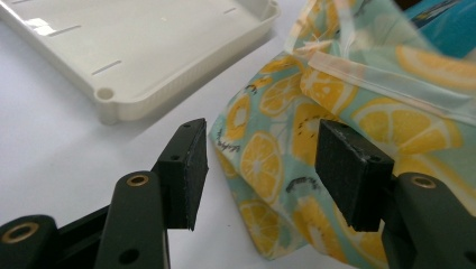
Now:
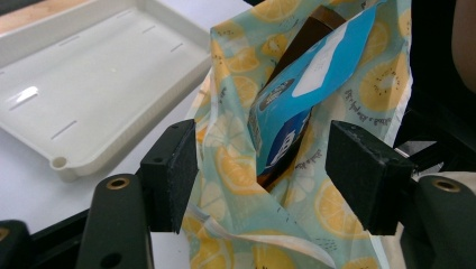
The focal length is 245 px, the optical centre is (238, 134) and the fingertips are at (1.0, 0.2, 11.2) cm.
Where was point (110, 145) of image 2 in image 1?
[163, 87]
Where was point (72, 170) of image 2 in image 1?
[116, 109]
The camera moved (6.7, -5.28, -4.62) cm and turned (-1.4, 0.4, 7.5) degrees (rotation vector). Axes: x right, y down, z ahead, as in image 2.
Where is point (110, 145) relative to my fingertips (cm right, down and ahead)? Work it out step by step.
Match in image 1: (163, 87)
Lens distortion: small
With the camera's turn undone = (163, 87) rotated by (1.4, -0.4, -7.5) degrees = (155, 91)
Disparity in y = 91 - 145 = -54 px
Pixels from centre = 91 - 134 = -43 px
Depth = (focal length × move down - pixels from centre × move ahead) / disparity = (245 × (-5.28) - (-43) × (-4.62)) / (-54) = (-1293.6 - 198.66) / (-54) = -1492.26 / (-54) = 27.6 cm
Right of the camera = (x - centre x) × depth / focal length = (110 - 238) × 27.6 / 245 = -14.4 cm
Down from the camera = (y - centre y) × depth / focal length = (145 - 134) × 27.6 / 245 = 1.2 cm
Offset = (right, down, depth) - fingertips = (-14.4, 1.2, 27.6) - (1.0, 0.2, 11.2) = (-15.4, 1.0, 16.4) cm
Between the fingers? no
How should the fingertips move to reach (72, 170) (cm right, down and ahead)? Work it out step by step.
Match in image 1: (116, 109)
Lens distortion: small
With the camera's turn undone = (116, 109) rotated by (1.4, -0.4, -7.5) degrees = (111, 119)
Disparity in y = 119 - 170 = -51 px
Pixels from centre = 119 - 134 = -15 px
Depth = (focal length × move down - pixels from centre × move ahead) / disparity = (245 × (-5.28) - (-15) × (-4.62)) / (-51) = (-1293.6 - 69.3) / (-51) = -1362.9 / (-51) = 26.7 cm
Right of the camera ≈ -18.3 cm
Down from the camera ≈ 4.0 cm
Offset = (right, down, depth) - fingertips = (-18.3, 4.0, 26.7) - (1.0, 0.2, 11.2) = (-19.3, 3.8, 15.5) cm
Between the fingers? no
